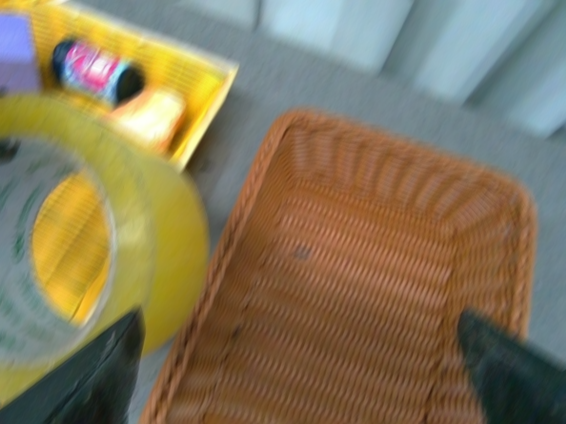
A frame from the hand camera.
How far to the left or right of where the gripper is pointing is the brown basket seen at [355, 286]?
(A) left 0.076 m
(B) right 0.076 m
(B)
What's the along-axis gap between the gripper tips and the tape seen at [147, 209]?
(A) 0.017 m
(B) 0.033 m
(B)
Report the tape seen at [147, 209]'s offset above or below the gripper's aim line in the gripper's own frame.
Up 0.016 m
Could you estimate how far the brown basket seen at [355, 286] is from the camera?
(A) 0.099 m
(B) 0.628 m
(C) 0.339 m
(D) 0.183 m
(C)
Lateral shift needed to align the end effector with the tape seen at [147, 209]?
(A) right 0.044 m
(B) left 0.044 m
(B)
